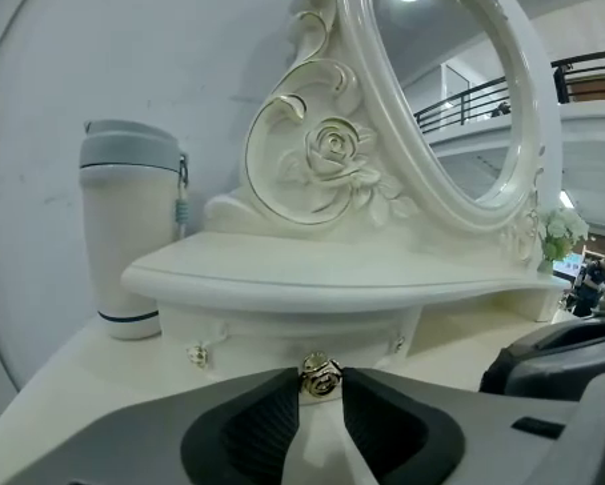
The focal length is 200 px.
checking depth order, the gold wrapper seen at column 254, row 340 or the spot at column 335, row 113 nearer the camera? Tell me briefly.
I don't see the gold wrapper anywhere in the frame.
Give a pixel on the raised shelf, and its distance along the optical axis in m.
column 337, row 277, 0.097 m
